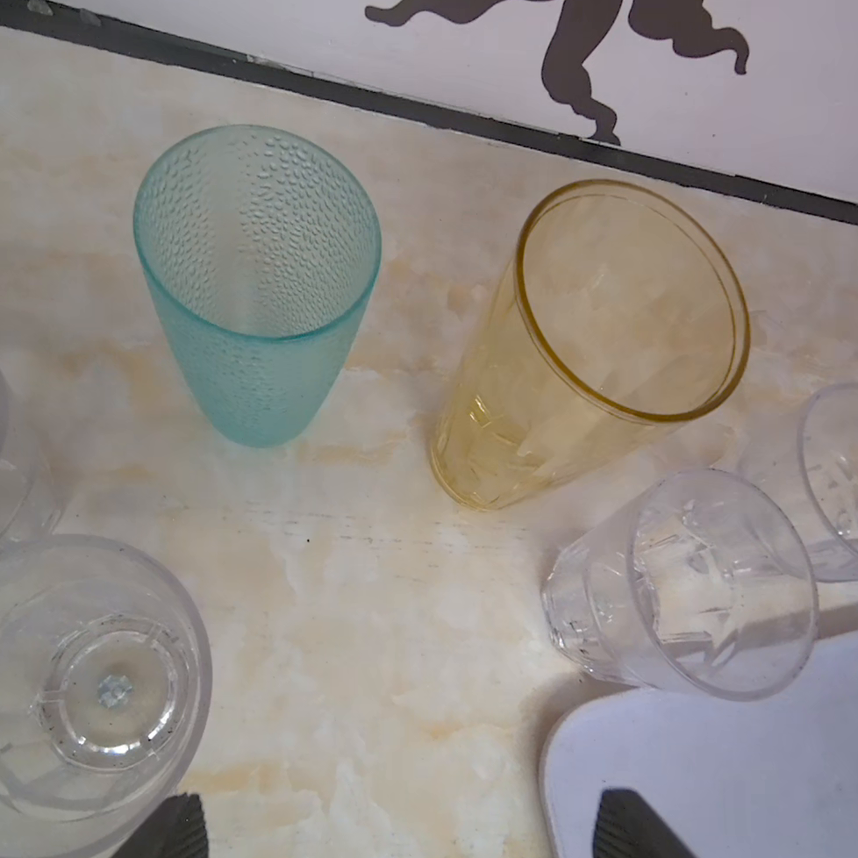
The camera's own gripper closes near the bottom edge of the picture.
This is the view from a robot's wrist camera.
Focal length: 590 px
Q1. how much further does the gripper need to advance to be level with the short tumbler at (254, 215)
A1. 18.2 centimetres

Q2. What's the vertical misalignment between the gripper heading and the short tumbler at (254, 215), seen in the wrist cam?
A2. 7.7 centimetres up

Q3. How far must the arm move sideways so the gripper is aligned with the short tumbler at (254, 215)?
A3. 5.1 centimetres left

